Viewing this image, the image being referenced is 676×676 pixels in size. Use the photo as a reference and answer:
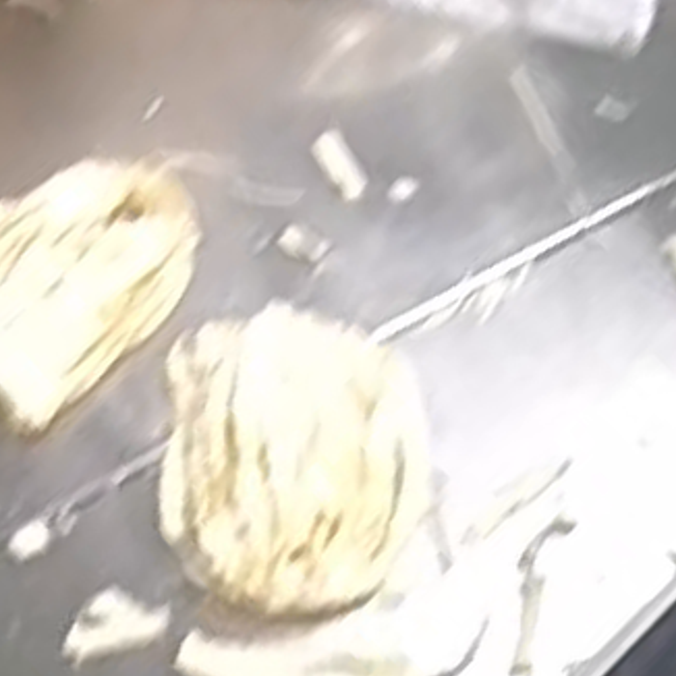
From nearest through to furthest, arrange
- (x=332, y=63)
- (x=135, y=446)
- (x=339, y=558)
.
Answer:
(x=339, y=558)
(x=135, y=446)
(x=332, y=63)

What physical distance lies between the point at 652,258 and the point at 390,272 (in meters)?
0.124

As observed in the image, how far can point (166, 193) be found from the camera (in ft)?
2.249

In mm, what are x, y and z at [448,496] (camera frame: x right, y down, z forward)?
(47, 67, 619)

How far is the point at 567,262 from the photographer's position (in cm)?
68.8

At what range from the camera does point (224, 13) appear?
889mm

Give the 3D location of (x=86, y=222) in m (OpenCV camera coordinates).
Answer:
(-0.113, -0.052, 0.667)

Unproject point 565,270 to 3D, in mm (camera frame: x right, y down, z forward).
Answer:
(107, -32, 686)

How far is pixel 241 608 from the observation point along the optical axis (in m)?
0.580

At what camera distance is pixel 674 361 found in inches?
25.79

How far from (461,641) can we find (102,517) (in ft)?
0.515

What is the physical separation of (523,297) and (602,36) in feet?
0.560

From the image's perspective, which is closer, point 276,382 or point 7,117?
point 276,382

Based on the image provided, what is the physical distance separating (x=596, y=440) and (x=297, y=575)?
0.484 feet

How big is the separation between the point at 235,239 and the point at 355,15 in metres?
0.177

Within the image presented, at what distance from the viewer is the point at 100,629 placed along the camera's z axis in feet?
1.909

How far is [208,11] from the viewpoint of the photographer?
34.91 inches

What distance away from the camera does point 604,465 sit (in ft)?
2.055

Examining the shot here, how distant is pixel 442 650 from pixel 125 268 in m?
0.218

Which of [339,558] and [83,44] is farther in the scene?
[83,44]

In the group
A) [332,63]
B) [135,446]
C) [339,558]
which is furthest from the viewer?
[332,63]

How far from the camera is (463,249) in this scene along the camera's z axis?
27.24 inches

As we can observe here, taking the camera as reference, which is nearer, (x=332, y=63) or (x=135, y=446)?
(x=135, y=446)
